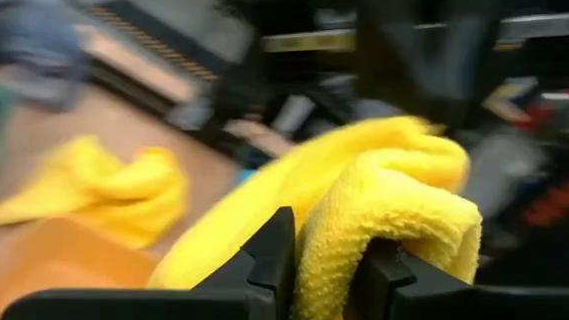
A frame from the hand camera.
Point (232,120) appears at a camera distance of 0.671 m.
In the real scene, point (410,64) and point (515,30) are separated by 0.074 m, point to point.
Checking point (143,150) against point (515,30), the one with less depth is point (515,30).
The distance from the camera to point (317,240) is 0.080 m.
